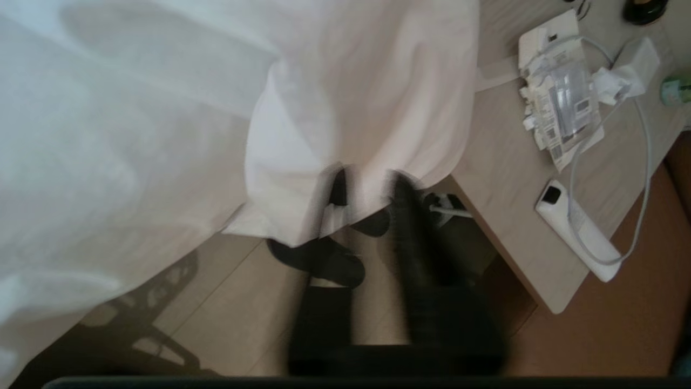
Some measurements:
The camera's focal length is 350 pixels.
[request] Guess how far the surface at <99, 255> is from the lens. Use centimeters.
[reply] 15.9
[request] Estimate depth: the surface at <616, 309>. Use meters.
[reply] 0.706
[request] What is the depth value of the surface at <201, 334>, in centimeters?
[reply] 89.2
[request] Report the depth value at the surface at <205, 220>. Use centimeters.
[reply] 18.9
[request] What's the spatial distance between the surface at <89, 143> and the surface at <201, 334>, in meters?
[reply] 0.879
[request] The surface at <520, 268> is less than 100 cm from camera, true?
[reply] yes
